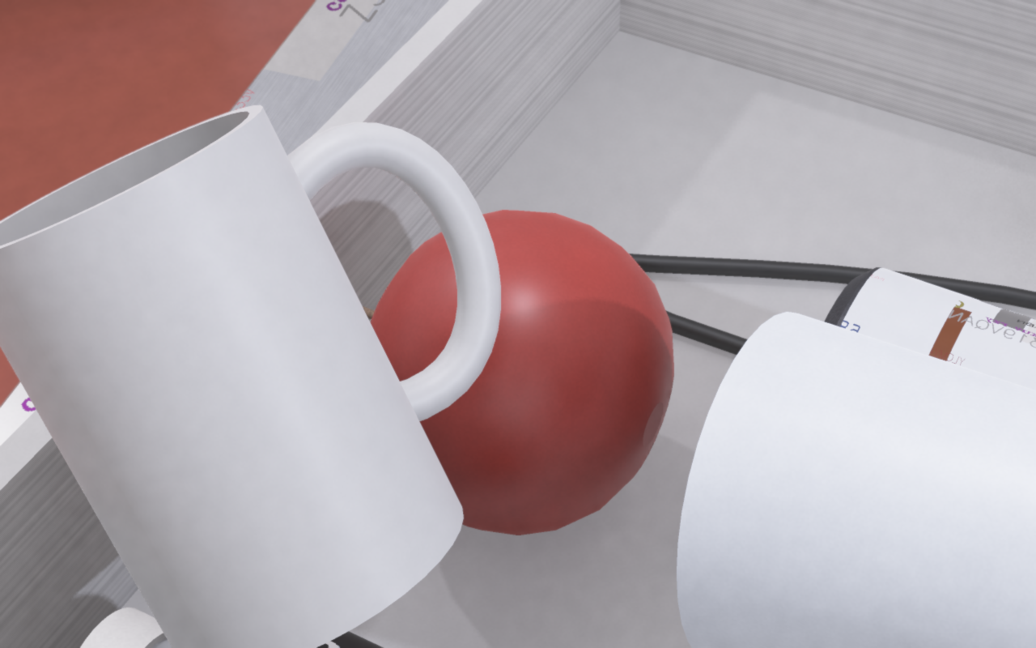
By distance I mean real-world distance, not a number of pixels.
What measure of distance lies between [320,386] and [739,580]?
3.59 inches

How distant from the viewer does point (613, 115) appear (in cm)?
58.0

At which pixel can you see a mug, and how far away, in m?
(243, 377), 0.319 m

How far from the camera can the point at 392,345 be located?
0.407 metres

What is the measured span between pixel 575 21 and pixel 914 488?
0.298 m

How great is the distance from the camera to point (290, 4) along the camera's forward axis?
219.4 cm

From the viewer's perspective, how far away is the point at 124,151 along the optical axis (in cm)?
198.0

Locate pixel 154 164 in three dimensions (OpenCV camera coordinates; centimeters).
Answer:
(-8.1, -3.5, 37.1)

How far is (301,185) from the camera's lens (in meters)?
0.345

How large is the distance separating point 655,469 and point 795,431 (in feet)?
0.464

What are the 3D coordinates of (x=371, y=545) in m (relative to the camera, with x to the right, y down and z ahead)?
(-0.029, 0.044, 0.334)

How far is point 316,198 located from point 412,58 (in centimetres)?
5.7

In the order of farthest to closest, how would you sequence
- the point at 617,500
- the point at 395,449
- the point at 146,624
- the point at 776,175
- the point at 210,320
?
the point at 776,175, the point at 617,500, the point at 146,624, the point at 395,449, the point at 210,320

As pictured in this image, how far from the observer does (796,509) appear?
32.2cm

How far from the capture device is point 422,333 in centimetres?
40.2

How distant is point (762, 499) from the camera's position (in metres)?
0.325

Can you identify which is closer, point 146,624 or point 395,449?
point 395,449

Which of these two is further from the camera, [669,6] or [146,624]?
[669,6]
